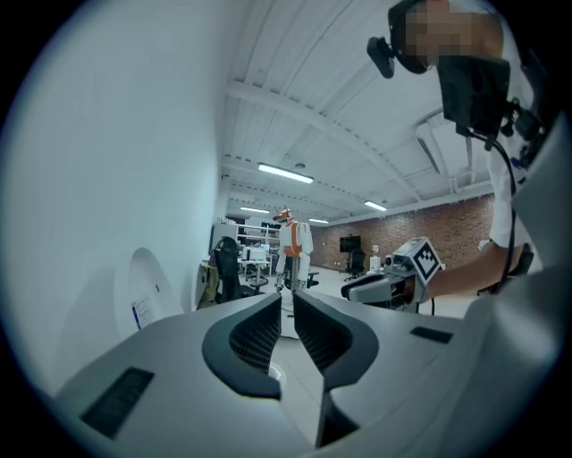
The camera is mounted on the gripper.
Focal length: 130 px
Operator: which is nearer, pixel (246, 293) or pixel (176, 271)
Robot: Pixel (176, 271)
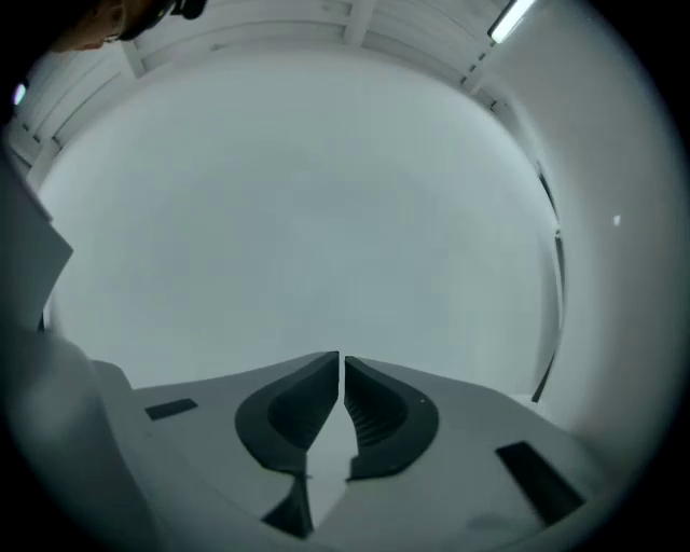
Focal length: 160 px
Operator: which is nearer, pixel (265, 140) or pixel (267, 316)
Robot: Pixel (267, 316)
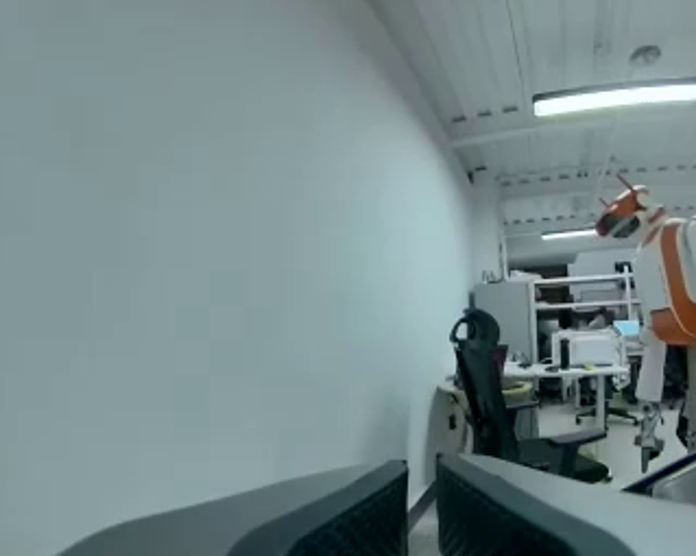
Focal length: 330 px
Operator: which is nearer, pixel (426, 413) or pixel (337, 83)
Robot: Pixel (337, 83)
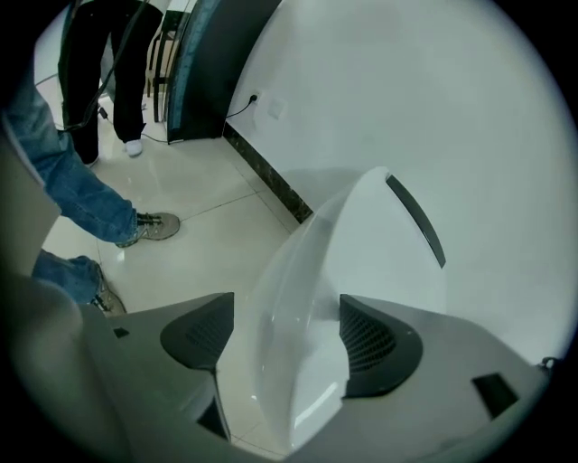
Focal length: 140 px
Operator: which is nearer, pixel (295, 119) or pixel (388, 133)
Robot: Pixel (388, 133)
